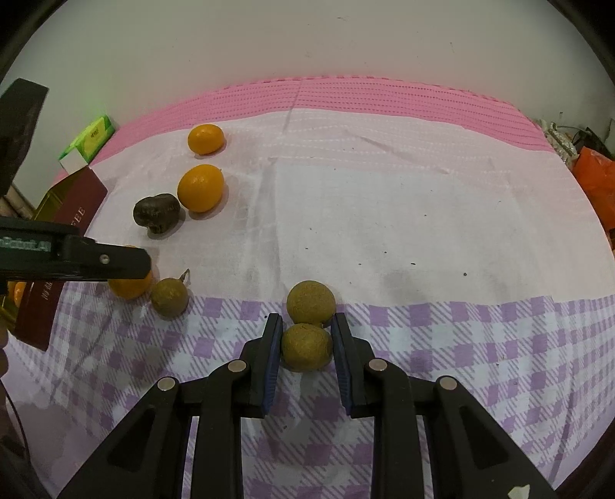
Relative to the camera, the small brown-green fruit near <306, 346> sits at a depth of 10 centimetres.
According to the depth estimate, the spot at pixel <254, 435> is 10 centimetres from the camera.
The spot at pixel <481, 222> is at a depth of 15 centimetres.
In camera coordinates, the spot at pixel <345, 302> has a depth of 13 centimetres.
